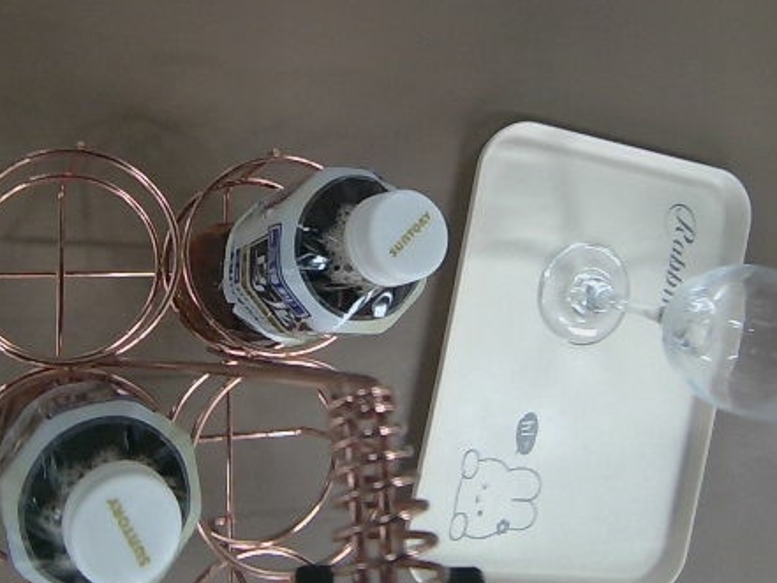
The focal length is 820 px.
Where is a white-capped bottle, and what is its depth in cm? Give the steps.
Location: (333, 256)
Opposite edges: (320, 170), (346, 332)
Size in the image = √((346 − 320)² + (332 − 170)²) = 164 px
Real size ≈ 6.2 cm
Depth = focal length × real size ÷ size in the image = 820 × 6.2 ÷ 164 = 31.0 cm
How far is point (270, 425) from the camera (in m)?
0.50
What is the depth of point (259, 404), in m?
0.49
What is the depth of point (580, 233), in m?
0.56
